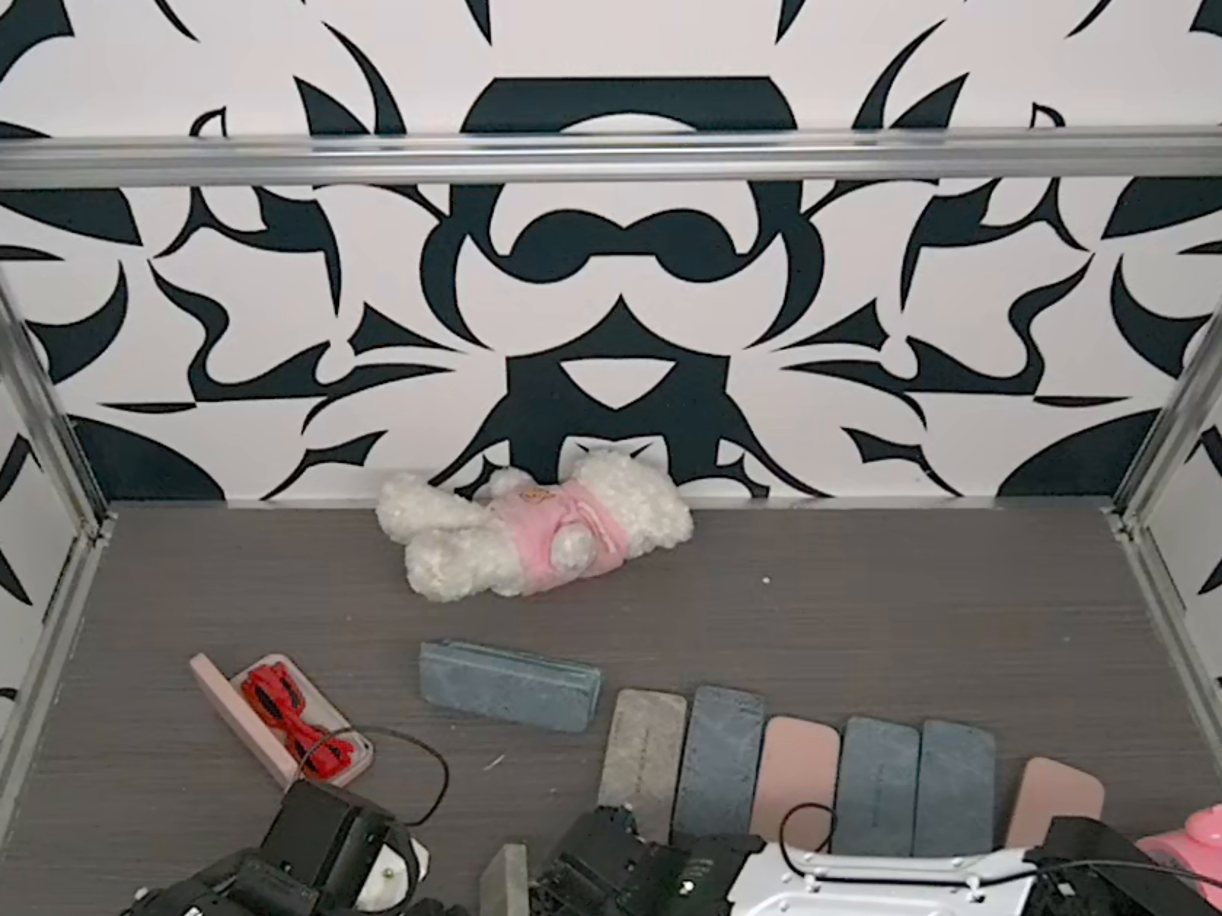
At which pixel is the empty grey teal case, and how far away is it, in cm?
(490, 682), 99.9 cm
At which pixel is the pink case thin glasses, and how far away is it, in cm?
(798, 755), 99.4 cm
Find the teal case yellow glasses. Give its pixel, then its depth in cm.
(645, 744), 99.5 cm
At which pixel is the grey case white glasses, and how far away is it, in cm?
(724, 723), 101.2 cm
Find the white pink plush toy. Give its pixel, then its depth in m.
(504, 541), 1.071 m
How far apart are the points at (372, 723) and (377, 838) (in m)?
0.401
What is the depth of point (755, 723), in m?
1.015
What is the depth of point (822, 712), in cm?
102.3
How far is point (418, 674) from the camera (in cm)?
101.2
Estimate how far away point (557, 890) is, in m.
0.718
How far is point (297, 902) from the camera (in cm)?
60.5
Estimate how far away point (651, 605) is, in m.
1.155
